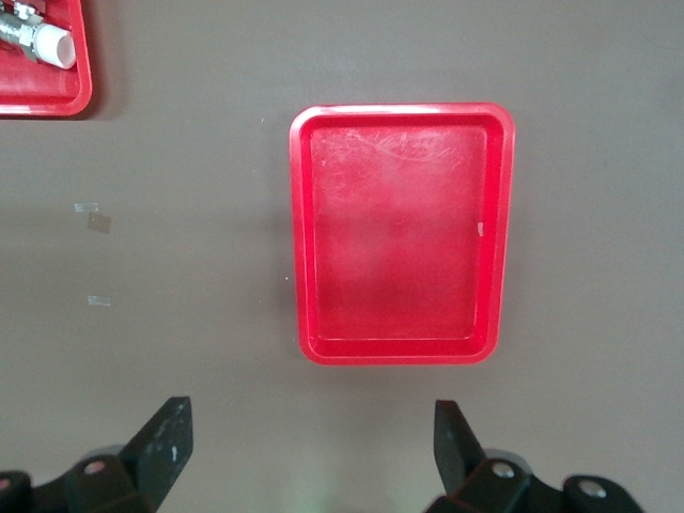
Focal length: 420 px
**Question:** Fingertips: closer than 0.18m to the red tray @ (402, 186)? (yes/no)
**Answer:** No.

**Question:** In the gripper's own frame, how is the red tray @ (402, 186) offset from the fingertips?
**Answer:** 0.087m to the right, 0.108m up and 0.375m forward.

